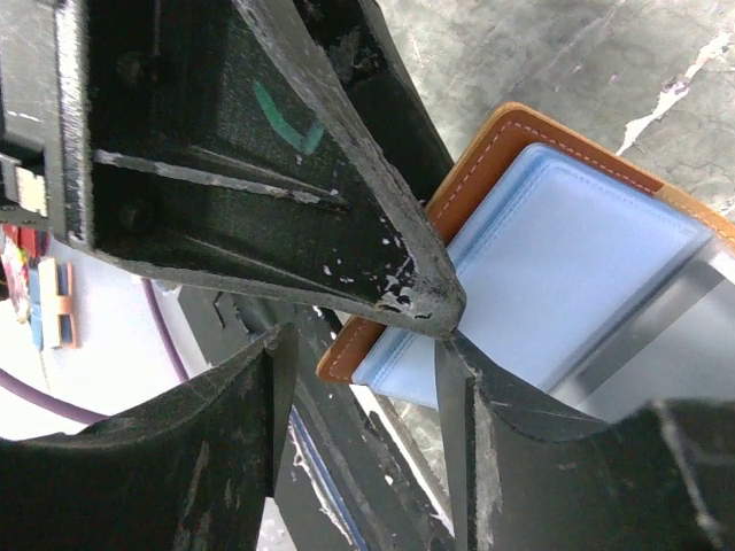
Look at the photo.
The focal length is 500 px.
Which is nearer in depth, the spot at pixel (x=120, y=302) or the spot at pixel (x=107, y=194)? The spot at pixel (x=107, y=194)
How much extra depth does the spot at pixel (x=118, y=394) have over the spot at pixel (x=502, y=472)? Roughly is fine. About 45 cm
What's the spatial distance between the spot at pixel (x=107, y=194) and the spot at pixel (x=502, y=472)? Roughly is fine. About 9 cm
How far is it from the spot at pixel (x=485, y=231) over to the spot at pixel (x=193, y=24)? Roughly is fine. About 8 cm
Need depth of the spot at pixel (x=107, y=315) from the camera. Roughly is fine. About 53 cm
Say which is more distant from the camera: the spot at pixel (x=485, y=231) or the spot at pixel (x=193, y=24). The spot at pixel (x=485, y=231)
